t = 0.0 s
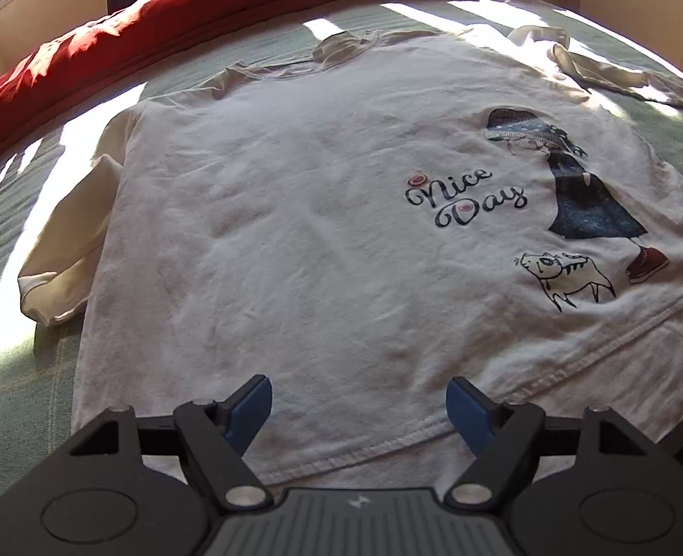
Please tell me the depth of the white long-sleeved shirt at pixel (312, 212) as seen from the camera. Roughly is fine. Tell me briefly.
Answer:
It's about 236 millimeters away.
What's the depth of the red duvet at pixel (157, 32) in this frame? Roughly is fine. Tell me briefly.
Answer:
The depth is 571 millimeters.
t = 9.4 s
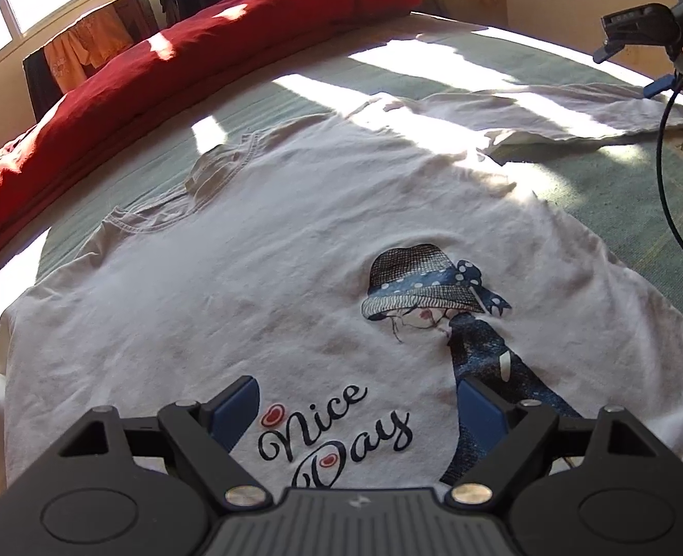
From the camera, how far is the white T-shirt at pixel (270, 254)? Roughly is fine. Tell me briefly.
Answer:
That's 268 millimeters.
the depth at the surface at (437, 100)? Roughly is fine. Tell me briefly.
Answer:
Approximately 380 millimeters.
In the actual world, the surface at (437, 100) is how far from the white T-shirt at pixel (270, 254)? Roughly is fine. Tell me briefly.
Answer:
~260 millimeters
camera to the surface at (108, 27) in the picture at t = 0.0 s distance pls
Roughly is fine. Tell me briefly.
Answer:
It's about 554 millimeters away.
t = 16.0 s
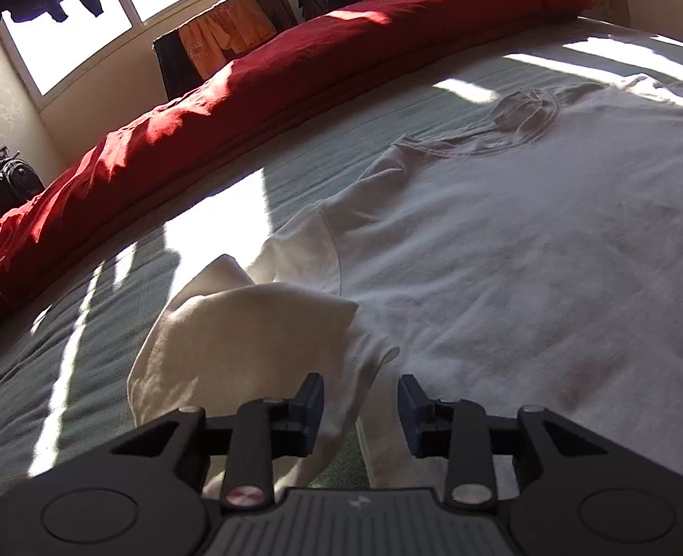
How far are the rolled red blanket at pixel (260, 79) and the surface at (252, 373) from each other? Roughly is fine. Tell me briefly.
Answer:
Around 601 millimeters.
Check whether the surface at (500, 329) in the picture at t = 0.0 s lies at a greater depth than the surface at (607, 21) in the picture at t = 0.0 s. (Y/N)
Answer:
N
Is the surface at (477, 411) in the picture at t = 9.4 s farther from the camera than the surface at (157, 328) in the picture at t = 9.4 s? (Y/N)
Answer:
N
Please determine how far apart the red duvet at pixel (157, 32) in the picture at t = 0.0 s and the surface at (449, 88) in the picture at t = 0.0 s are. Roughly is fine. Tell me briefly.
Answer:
Somewhere around 606 millimeters.
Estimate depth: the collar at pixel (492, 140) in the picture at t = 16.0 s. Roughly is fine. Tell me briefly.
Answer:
Around 343 millimeters.
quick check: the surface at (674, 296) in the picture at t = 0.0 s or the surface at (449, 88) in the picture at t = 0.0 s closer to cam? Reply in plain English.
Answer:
Closer: the surface at (674, 296) in the picture at t = 0.0 s
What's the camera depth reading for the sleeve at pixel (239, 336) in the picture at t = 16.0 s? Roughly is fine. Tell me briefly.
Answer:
Close to 188 millimeters.
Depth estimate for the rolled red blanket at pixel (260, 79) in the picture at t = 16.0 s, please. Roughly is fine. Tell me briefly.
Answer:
Depth: 616 millimeters.
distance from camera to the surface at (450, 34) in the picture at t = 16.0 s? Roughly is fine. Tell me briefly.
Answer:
Close to 639 millimeters.
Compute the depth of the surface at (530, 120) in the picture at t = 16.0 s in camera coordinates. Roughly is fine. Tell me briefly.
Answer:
342 millimeters, roughly.
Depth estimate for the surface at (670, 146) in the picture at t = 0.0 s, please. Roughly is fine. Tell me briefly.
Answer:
Depth: 253 millimeters.
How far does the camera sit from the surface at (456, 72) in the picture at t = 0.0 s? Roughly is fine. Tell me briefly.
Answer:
338 millimeters.
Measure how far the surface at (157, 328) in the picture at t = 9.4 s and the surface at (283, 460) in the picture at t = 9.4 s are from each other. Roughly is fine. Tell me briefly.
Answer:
~140 millimeters
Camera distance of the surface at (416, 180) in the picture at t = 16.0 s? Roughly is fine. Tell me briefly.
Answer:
That's 339 millimeters.
